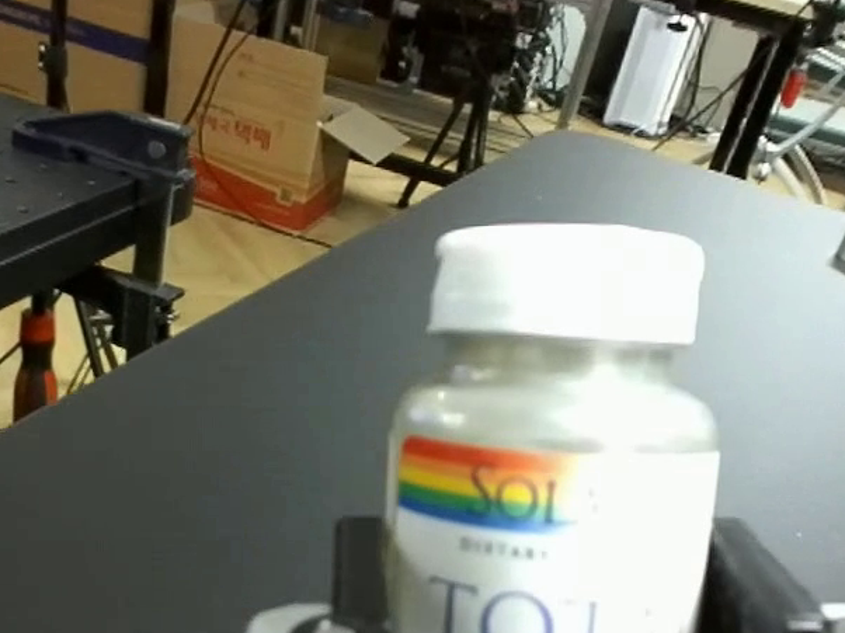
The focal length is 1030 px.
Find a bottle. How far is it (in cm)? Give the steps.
Location: (550, 508)
Edge pixels: (388, 500), (711, 523)
Apparent span = sqrt((711 - 388)^2 + (523 - 500)^2) = 324 px
Actual span ≈ 4.6 cm
Depth = focal length * actual span / apparent span = 1030 * 4.6 / 324 = 14.6 cm
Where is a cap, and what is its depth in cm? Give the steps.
Location: (569, 281)
Edge pixels: (437, 273), (699, 287)
Apparent span = sqrt((699 - 437)^2 + (287 - 273)^2) = 262 px
Actual span ≈ 3.7 cm
Depth = focal length * actual span / apparent span = 1030 * 3.7 / 262 = 14.5 cm
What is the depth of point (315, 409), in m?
0.404
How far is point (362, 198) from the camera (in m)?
2.933
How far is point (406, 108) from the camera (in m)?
3.922
